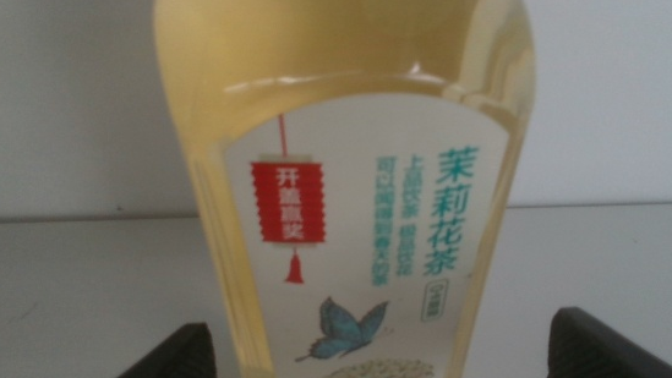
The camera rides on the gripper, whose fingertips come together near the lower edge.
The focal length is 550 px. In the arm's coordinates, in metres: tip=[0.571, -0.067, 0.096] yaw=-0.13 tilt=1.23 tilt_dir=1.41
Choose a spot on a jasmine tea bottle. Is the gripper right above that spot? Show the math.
Jasmine tea bottle: pixel (344, 215)
Going straight down, the gripper lands at: (386, 359)
Error right in the image ≈ -0.010 m
Error up in the image ≈ 0.003 m
Image right, in the arm's axes = (cos(yaw), sin(yaw)) = (cos(-0.13), sin(-0.13)) = (0.992, -0.130)
Image up, in the arm's axes = (-sin(yaw), cos(yaw)) = (0.130, 0.992)
Move = error right × image right + error up × image up = -0.010 × (0.992, -0.130) + 0.003 × (0.130, 0.992) = (-0.010, 0.004) m
Goal = tip + move = (0.571, -0.067) + (-0.010, 0.004) = (0.561, -0.063) m
Length of the move = √((-0.010)² + 0.004²) = 0.011 m
Lined up (within 0.02 m)? 0.011 < 0.02, so yes
